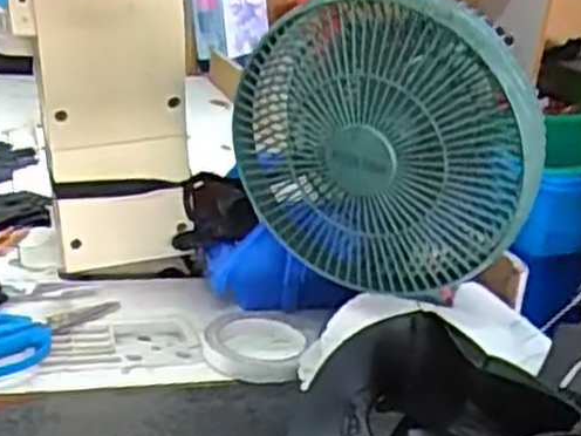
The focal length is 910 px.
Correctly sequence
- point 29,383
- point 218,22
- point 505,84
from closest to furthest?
1. point 505,84
2. point 29,383
3. point 218,22

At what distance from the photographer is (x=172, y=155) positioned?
0.894 m

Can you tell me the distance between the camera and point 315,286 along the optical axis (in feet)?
2.867

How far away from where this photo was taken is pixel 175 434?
647mm

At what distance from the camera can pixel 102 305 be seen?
85.6 centimetres

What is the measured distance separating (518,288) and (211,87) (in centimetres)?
103.8

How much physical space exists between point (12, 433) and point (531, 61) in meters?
1.811

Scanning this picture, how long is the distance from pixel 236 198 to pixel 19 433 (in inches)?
13.39

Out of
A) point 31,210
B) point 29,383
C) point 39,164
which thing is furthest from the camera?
point 39,164

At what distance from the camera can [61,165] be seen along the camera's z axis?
879 mm

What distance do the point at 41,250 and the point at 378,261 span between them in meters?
0.403

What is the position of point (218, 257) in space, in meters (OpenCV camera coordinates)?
(-0.069, 0.038, 0.876)

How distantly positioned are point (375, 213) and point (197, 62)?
3.651 feet

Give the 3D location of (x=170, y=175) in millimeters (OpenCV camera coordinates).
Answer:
(-121, -43, 917)

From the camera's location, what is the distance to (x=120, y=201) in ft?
2.865

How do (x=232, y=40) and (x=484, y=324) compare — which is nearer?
(x=484, y=324)

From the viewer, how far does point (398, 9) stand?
2.262 feet

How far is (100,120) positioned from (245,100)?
0.178m

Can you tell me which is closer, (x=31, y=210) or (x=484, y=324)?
(x=484, y=324)

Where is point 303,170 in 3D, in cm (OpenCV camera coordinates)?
(1.2, -4.1, 80.0)

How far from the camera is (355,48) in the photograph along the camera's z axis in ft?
2.264

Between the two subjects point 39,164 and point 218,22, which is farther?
point 218,22

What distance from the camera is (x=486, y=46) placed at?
60.6 cm
